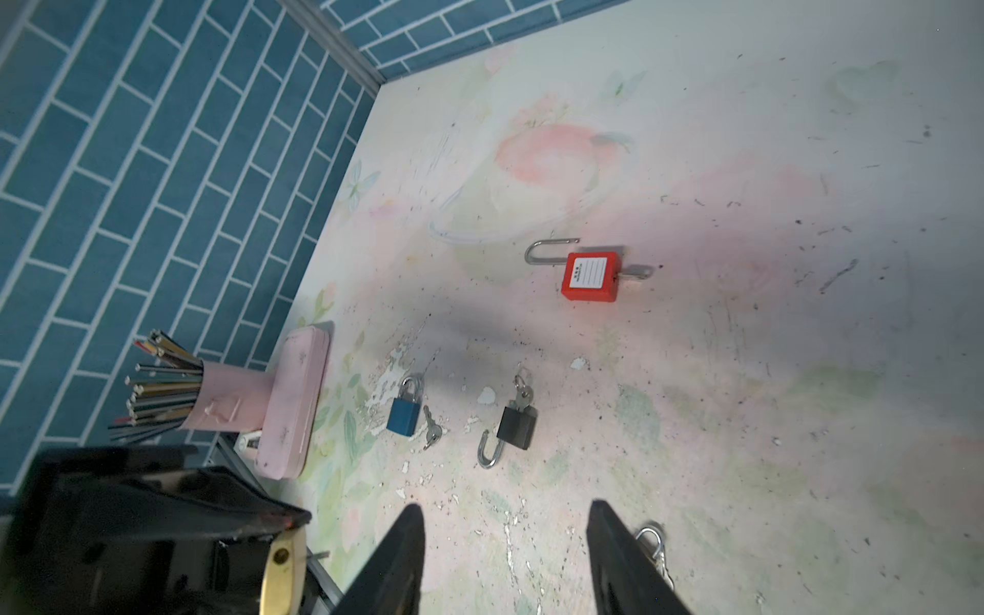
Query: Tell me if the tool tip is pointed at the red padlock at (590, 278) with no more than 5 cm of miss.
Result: No.
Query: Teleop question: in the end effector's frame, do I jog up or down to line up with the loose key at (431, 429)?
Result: In gripper coordinates, the vertical direction toward the loose key at (431, 429) is down.
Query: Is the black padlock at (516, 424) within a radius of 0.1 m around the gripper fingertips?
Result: No.
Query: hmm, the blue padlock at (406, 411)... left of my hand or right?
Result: Easy: left.
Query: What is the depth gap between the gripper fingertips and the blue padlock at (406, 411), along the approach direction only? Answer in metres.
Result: Around 0.249 m forward.
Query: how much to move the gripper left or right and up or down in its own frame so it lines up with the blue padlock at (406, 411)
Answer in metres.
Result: Move 0.104 m to the left and 0.175 m down.
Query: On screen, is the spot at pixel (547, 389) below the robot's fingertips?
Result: No.
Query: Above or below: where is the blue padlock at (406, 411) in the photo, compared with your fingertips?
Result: In the photo, the blue padlock at (406, 411) is above the fingertips.
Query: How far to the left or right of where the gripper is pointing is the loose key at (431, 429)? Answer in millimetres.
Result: 72 mm to the left, more or less.
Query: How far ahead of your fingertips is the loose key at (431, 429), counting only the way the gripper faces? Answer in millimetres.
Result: I'd say 229 mm.
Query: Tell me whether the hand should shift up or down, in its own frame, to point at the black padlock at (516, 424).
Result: Move down.
